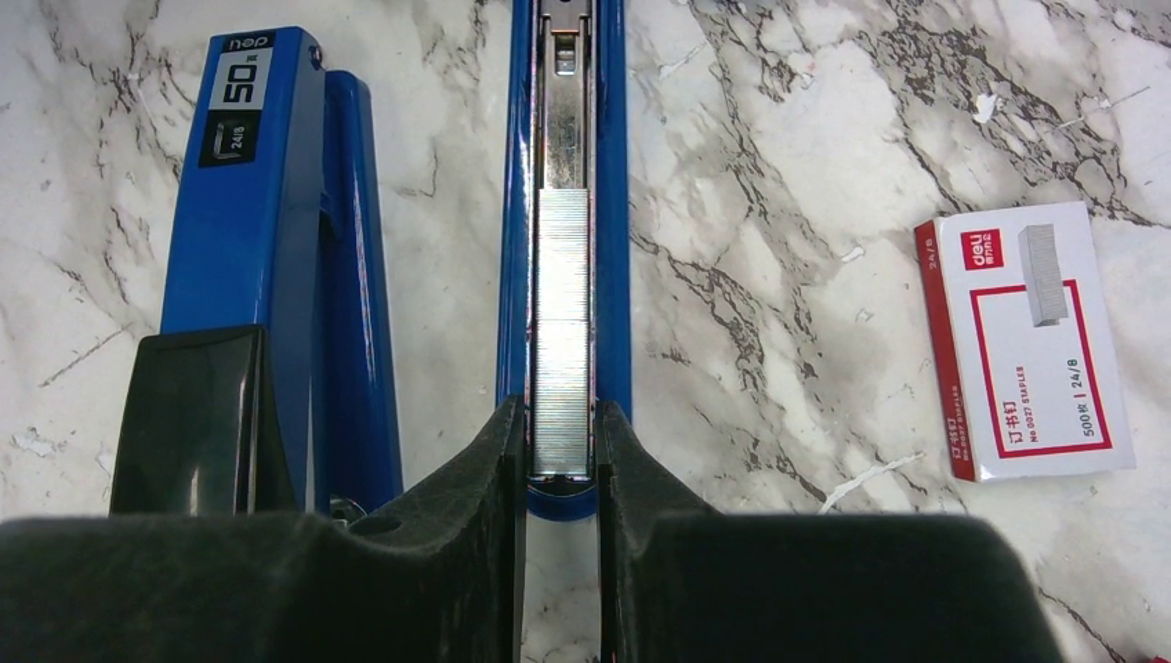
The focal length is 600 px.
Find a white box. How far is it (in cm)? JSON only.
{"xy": [1026, 366], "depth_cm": 14.9}
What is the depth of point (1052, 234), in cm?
15.2
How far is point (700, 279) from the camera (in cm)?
16.6
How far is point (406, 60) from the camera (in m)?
0.18
